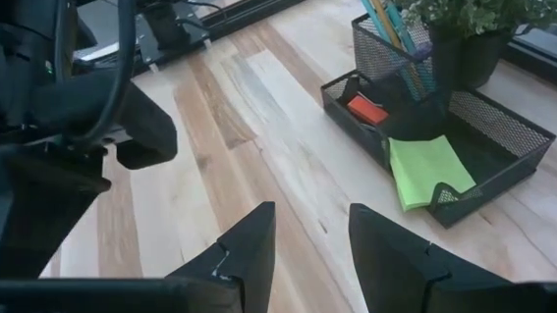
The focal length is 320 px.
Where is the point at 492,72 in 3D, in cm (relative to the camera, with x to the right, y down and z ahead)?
(25.5, -10.0, 37.3)

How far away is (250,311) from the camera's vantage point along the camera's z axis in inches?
2.54

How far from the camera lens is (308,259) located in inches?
11.39

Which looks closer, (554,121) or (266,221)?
(266,221)

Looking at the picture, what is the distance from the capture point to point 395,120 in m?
0.312

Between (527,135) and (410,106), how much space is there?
10.2 cm

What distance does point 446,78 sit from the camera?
0.316 metres

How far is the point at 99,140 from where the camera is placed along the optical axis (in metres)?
0.149

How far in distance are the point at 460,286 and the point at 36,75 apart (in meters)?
0.222

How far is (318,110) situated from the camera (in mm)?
415

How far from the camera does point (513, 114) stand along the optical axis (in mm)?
278

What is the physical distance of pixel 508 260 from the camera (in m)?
0.250

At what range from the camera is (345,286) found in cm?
26.7

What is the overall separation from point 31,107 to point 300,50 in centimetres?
42.7

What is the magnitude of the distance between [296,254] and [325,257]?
0.091 ft

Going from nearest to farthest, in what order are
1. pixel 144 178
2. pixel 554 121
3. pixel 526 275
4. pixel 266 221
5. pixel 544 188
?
1. pixel 266 221
2. pixel 526 275
3. pixel 544 188
4. pixel 554 121
5. pixel 144 178

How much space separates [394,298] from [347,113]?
297mm

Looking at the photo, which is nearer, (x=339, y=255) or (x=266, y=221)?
(x=266, y=221)

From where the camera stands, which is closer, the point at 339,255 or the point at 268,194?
the point at 339,255

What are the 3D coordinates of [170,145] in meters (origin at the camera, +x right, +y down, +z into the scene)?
(-0.059, -0.006, 0.176)

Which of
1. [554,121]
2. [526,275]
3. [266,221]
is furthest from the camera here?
[554,121]

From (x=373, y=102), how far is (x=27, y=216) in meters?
0.334

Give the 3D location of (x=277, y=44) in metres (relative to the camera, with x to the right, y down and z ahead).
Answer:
(-0.001, -0.190, 0.544)
